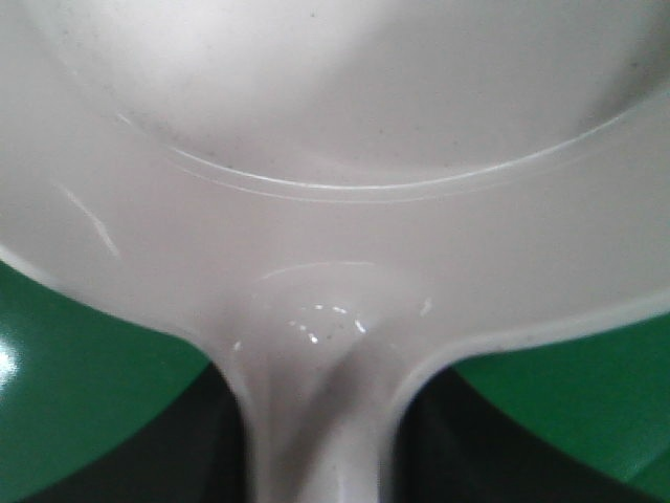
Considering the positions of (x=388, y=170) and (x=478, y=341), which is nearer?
(x=478, y=341)

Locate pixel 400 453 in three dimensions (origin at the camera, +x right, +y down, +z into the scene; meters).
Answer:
(0.013, 0.038, 0.088)

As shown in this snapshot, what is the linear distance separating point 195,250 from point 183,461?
0.175ft

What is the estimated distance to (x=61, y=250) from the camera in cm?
10.2

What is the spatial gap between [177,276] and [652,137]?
0.099 metres

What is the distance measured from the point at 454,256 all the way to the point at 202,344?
5.3 cm

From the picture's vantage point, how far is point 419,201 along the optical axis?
116 mm

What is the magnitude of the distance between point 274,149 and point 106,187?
0.124ft

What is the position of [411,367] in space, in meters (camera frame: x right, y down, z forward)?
(0.016, 0.024, 0.089)

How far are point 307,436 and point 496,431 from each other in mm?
36

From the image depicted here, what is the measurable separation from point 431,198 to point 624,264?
0.039 m

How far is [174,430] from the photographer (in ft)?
0.240

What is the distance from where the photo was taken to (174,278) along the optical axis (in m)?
0.105

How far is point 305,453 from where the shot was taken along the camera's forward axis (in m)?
0.094

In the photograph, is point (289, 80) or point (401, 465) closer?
point (401, 465)

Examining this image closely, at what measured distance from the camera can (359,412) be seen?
0.094 meters

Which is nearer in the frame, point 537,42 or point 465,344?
point 465,344

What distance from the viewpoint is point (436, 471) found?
0.071 metres

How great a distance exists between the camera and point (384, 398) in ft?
0.299

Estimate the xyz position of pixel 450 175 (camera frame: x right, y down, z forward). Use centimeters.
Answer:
(2.9, -1.2, 11.6)

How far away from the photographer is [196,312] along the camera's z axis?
0.101 m
